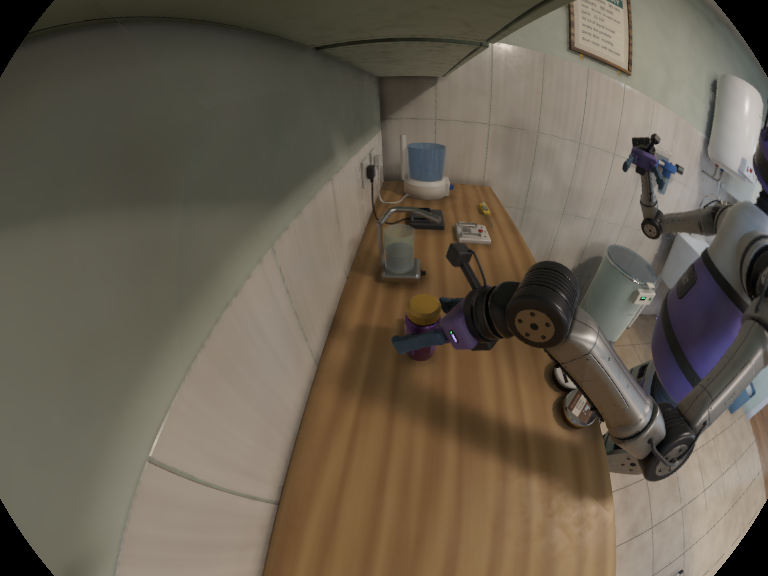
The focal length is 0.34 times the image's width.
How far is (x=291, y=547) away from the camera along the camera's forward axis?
0.214 meters

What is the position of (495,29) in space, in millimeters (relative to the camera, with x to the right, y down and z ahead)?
(131, -303, 182)

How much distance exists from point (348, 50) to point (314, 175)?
253 millimetres

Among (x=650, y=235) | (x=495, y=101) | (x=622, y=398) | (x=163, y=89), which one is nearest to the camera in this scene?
(x=163, y=89)

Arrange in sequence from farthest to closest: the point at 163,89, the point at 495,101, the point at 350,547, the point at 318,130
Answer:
the point at 495,101 → the point at 318,130 → the point at 350,547 → the point at 163,89

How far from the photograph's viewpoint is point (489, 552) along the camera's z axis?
199mm

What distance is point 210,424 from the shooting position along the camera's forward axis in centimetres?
17.6

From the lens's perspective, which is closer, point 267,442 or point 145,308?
point 145,308

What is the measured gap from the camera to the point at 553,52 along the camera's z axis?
0.646 metres

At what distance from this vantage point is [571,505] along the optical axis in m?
0.221

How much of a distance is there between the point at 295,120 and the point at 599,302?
5.131ft

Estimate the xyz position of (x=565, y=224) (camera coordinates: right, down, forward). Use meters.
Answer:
(1.006, -0.352, 1.195)

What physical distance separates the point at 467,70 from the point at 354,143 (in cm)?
70.6

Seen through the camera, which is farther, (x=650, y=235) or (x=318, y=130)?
(x=650, y=235)

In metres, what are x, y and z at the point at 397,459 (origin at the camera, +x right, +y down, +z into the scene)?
(0.019, 0.245, 0.322)

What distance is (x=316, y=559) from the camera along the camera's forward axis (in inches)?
8.04

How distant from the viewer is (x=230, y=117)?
0.178m

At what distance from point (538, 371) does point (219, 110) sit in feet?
1.911

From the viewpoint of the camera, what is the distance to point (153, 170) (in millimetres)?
115

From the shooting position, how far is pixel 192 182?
0.507 feet

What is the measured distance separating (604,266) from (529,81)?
3.274ft

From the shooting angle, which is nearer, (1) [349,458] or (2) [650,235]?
(1) [349,458]

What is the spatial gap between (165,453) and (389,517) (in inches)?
11.14
